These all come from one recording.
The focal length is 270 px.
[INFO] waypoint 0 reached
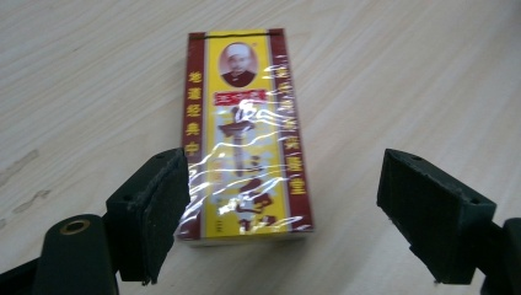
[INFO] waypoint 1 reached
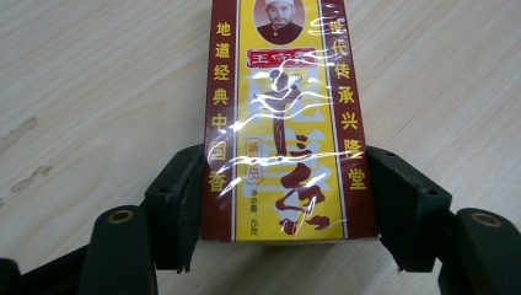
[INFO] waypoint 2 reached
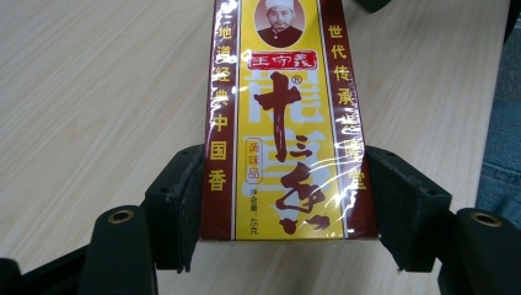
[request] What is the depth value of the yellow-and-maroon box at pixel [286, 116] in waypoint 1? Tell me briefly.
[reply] It's roughly 8.8 cm from the lens.
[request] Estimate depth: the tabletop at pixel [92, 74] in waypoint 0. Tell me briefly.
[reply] 17.9 cm or so.
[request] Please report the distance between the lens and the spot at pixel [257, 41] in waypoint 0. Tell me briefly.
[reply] I'd say 15.8 cm.
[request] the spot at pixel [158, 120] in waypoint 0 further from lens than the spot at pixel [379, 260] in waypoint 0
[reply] Yes.
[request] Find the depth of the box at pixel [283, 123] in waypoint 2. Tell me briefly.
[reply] That's 8.7 cm.
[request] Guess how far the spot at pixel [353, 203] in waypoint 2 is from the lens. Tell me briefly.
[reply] Close to 7.9 cm.
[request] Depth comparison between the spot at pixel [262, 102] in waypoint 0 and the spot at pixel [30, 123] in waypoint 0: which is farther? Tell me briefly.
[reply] Probably the spot at pixel [30, 123] in waypoint 0.
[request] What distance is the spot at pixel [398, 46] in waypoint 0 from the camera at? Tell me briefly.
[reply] Approximately 19.0 cm.
